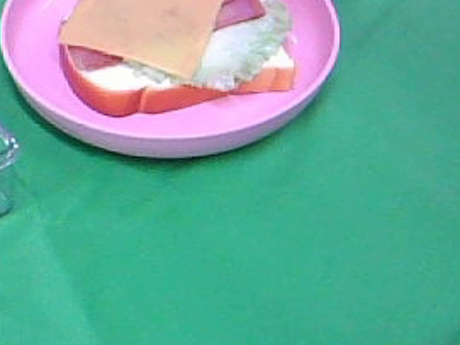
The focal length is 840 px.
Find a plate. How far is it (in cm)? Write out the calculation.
Pixel: (218, 126)
Edges: (0, 41), (338, 41)
Apparent span = 338 - 0 = 338 px
True span: about 20.7 cm
Distance = focal length * true span / apparent span = 840 * 20.7 / 338 = 51.4 cm
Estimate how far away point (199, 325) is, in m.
0.416
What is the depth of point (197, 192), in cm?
47.3
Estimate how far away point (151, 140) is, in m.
0.467
